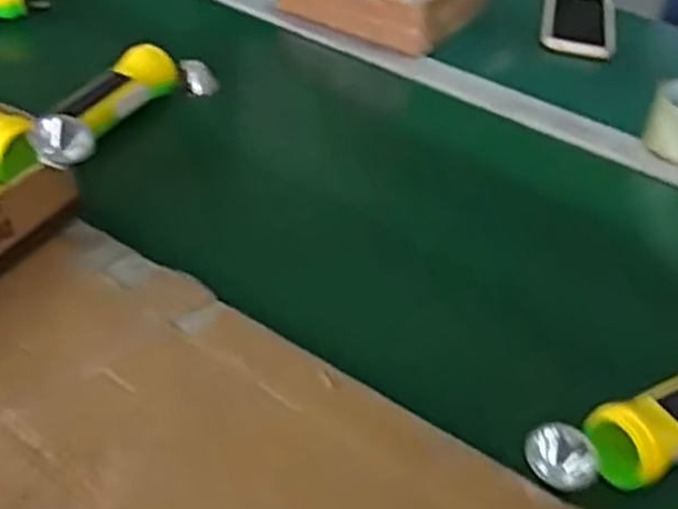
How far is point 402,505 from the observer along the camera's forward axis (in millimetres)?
540

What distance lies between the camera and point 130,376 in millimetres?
579

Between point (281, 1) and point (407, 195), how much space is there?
27.1cm

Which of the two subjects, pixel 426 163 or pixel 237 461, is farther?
pixel 426 163

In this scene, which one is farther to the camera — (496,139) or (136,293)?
(496,139)

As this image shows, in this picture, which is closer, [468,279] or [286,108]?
[286,108]

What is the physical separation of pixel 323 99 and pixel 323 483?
0.502 meters

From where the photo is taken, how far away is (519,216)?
971 millimetres

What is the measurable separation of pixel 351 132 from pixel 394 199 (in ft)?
0.302

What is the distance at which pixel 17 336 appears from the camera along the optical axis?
1.964ft

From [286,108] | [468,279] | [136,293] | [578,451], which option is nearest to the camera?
[578,451]

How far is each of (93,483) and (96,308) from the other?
14.9 centimetres

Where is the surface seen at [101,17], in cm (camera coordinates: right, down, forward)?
(-28.6, -28.6, 99.7)

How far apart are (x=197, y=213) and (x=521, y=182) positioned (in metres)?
0.374

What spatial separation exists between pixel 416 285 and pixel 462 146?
180 millimetres

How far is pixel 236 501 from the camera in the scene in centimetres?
53.1

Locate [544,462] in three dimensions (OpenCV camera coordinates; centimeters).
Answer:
(13.5, 13.7, 54.1)

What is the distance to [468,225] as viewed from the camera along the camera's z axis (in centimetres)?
97.9

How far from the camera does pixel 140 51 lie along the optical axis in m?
0.821

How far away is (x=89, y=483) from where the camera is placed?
0.517 meters

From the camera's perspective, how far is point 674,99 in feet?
2.747

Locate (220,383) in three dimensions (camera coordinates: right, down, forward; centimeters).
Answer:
(-8.3, 9.1, 57.7)

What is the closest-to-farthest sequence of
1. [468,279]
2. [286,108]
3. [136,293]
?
[136,293], [286,108], [468,279]
